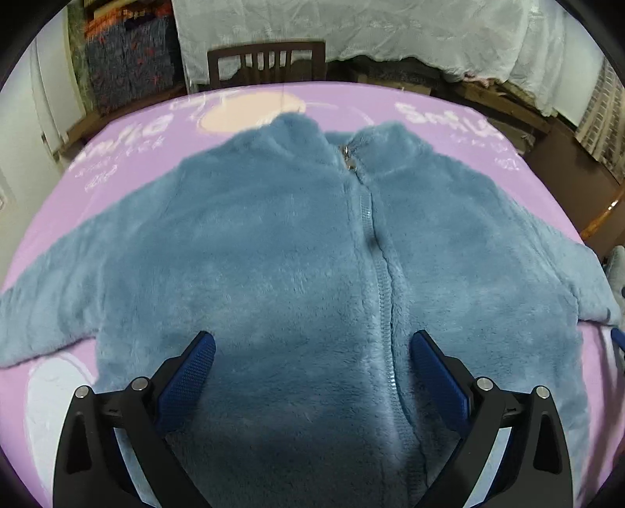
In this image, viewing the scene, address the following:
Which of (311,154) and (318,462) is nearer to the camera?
(318,462)

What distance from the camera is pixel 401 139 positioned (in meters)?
0.202

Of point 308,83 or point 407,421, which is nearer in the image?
point 407,421

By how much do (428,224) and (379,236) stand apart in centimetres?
4.1

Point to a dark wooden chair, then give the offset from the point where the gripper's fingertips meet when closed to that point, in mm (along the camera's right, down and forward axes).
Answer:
(265,65), offset (-156, -684, 434)

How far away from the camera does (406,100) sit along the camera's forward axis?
0.348 m

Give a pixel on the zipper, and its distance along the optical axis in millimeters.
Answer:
(381, 281), 129 millimeters

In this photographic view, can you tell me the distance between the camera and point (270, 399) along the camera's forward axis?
0.295ft

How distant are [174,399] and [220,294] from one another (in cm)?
6.0

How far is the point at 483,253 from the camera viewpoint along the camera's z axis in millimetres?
139

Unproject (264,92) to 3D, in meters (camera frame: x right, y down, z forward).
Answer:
(-0.084, -0.292, 0.324)

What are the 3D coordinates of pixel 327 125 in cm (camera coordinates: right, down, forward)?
(1.7, -17.6, 26.6)

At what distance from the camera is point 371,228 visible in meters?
0.151

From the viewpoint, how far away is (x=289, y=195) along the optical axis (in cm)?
15.9

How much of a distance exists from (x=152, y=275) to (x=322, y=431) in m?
0.118

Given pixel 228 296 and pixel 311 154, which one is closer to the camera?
pixel 228 296

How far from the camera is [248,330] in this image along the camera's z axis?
0.346 feet

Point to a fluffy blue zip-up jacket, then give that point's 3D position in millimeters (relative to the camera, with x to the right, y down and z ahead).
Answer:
(273, 254), at (-22, -6, 131)

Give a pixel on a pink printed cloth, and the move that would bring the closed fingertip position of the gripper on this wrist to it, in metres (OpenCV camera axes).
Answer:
[129, 132], offset (-0.321, -0.265, 0.145)

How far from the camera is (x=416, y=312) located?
0.118 m

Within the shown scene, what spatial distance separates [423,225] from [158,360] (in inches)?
7.04
